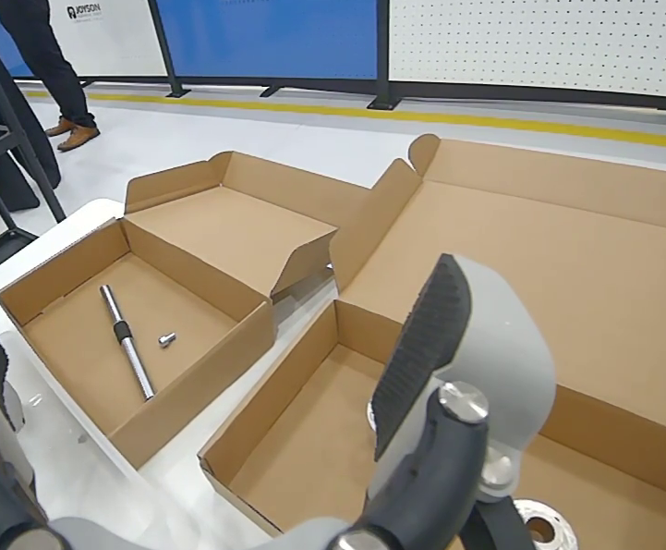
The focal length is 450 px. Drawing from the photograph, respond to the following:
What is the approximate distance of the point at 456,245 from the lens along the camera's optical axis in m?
0.50

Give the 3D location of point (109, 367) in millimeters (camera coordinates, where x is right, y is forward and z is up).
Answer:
(-259, 484, -114)

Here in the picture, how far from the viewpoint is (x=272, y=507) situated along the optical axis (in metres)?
0.38

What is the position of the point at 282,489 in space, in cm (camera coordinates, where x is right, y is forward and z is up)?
(-4.6, 39.2, -18.2)

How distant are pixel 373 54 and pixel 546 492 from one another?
6.680ft

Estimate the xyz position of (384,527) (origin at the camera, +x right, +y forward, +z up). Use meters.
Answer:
(0.007, 0.070, -0.036)

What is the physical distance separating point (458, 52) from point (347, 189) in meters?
1.65

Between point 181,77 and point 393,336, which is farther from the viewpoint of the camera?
point 181,77

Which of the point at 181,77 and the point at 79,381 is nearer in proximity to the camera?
the point at 79,381

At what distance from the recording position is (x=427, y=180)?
1.888 feet

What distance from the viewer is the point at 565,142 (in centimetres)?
184.8

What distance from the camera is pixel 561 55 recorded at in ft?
6.04

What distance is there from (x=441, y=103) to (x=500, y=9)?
46.5 cm

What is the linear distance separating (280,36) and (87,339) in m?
2.10

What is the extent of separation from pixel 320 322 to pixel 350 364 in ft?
0.20

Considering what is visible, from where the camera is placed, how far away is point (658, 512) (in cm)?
38.4

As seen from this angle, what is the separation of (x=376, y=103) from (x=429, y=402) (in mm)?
2259

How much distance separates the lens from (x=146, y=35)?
2.48m

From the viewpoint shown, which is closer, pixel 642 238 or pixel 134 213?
pixel 642 238

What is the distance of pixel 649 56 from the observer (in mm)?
1743

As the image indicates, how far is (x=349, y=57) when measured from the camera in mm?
2115

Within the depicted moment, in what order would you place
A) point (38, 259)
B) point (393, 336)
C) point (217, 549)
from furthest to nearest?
point (38, 259), point (393, 336), point (217, 549)

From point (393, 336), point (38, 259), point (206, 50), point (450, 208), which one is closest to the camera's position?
point (393, 336)
